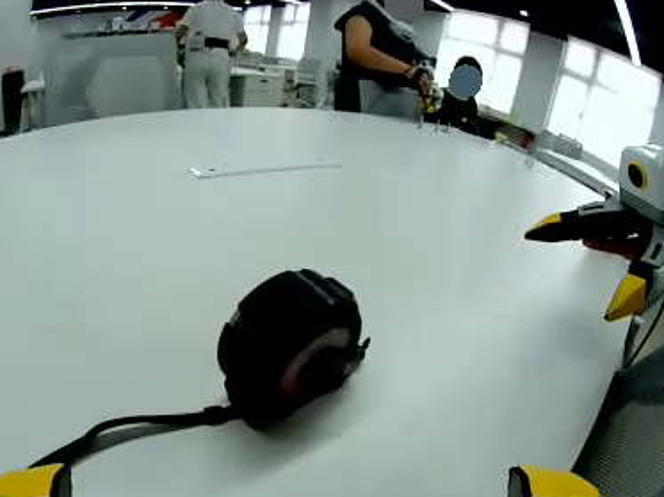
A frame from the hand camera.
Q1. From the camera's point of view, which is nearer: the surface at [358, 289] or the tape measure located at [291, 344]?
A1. the tape measure located at [291, 344]

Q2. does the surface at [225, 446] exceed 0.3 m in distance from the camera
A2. no

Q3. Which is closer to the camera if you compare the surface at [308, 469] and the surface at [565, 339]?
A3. the surface at [308, 469]

